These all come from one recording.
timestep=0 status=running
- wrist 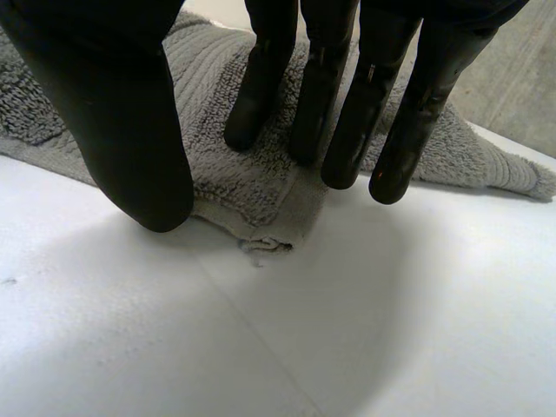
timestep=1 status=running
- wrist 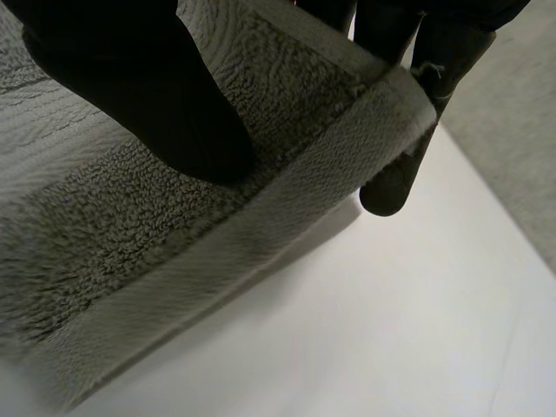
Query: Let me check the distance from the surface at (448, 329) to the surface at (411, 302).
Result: 5.4 cm
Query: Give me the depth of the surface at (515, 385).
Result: 34.3 cm
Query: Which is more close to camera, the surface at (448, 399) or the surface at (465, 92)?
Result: the surface at (448, 399)
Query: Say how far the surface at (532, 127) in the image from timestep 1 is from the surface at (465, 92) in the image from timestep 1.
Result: 10.9 cm
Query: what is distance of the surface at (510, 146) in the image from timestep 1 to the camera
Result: 52.4 cm
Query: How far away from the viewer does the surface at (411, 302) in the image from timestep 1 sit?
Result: 28.7 cm
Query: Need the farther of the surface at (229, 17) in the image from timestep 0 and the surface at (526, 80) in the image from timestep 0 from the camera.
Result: the surface at (229, 17) in the image from timestep 0
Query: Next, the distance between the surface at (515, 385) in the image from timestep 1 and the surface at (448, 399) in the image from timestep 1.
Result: 12.1 cm
